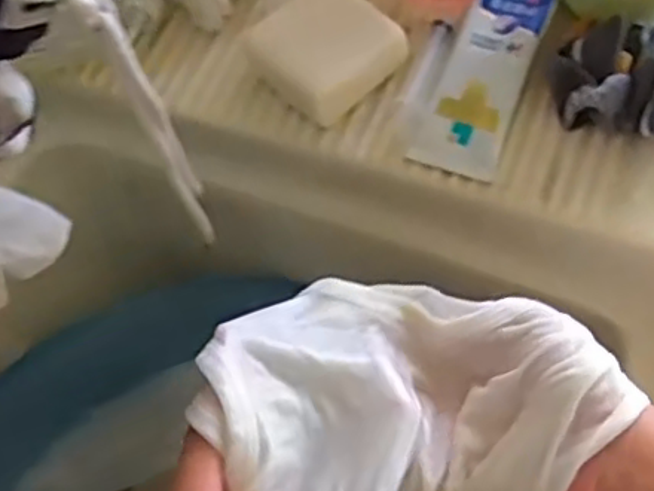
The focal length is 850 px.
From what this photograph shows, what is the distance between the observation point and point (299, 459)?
343 mm

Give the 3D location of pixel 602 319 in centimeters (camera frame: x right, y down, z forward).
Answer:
(15.1, 4.1, 45.3)

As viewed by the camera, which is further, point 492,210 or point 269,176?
point 269,176

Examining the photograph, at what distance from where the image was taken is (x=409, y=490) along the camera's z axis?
36.1 cm

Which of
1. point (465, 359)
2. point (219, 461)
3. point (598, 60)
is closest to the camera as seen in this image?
point (219, 461)

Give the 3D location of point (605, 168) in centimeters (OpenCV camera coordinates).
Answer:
(14.5, -4.0, 42.7)

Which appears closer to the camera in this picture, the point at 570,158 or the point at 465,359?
the point at 465,359

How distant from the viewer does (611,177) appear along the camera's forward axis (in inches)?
16.71

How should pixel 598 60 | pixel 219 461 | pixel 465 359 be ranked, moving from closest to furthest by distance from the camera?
pixel 219 461 < pixel 465 359 < pixel 598 60

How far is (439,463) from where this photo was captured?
1.169ft

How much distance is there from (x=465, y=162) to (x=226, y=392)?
0.182 metres

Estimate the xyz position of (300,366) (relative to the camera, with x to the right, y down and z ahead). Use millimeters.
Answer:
(-9, 48, 347)

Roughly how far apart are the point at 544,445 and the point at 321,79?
22.0 cm

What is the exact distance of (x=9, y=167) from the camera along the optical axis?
1.779ft

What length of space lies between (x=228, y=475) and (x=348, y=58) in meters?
0.227

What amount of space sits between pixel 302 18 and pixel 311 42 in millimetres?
17

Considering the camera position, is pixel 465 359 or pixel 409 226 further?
pixel 409 226

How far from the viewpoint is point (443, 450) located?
0.358 meters

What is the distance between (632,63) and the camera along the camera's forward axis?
1.342 ft

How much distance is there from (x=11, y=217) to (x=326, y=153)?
16.9 centimetres

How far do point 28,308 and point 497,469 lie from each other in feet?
1.199

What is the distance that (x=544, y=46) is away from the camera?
462mm

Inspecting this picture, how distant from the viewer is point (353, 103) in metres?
0.454
